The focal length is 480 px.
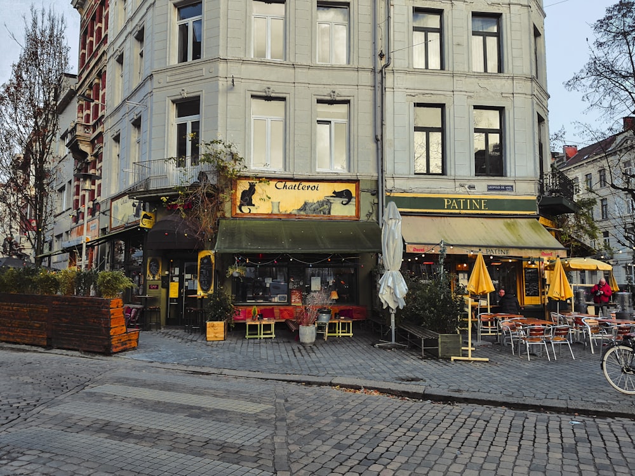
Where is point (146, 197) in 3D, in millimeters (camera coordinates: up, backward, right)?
(1298, -15586, -5510)

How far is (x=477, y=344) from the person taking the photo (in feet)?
37.7

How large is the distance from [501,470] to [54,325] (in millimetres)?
10557

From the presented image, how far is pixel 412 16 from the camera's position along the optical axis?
54.0 feet

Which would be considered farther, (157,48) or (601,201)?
(601,201)

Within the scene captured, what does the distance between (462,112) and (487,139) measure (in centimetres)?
128

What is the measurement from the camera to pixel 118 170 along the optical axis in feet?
66.5

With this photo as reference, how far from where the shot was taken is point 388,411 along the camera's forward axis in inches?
247

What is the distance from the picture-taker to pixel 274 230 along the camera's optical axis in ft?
47.3

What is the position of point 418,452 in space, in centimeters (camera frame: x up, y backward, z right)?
(-208, -469, 98)

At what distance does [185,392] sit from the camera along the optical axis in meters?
7.11

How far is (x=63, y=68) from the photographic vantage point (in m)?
21.5

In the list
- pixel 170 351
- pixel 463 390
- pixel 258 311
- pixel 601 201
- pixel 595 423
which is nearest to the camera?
pixel 595 423

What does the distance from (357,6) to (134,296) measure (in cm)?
1222

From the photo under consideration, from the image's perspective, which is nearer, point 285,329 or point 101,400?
point 101,400

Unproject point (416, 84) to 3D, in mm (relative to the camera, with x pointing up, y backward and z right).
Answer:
(5140, -16156, 3296)

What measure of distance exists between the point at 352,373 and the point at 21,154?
19.9 metres

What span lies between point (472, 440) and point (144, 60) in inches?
670

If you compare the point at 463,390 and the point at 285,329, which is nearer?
the point at 463,390

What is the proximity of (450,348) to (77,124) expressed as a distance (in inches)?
841

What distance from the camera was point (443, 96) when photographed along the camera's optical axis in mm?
16219

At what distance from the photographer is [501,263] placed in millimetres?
16297

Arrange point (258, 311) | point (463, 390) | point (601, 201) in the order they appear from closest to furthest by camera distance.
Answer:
point (463, 390)
point (258, 311)
point (601, 201)
